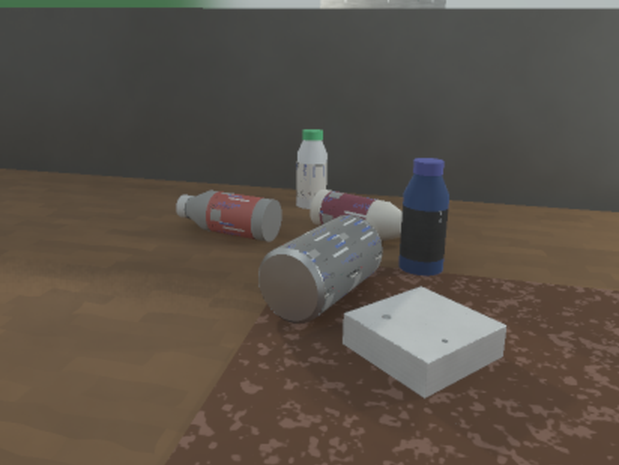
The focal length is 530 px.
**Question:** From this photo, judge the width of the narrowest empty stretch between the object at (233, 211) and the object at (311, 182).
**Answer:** 122 mm

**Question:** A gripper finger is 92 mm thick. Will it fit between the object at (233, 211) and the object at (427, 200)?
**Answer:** Yes

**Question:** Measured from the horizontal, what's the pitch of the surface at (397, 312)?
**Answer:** 1 degree

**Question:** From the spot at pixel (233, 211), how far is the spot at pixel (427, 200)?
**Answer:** 234 mm

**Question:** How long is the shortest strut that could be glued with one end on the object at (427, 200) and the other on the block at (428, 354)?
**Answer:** 87 mm

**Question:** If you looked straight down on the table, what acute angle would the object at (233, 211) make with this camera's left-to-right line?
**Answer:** 24 degrees

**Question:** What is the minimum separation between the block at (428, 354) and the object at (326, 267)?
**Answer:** 22 mm

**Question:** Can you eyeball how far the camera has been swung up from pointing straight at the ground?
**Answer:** 71 degrees

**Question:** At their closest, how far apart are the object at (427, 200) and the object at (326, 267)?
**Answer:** 43 mm

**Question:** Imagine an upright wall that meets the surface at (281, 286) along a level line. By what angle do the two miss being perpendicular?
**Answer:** 90 degrees

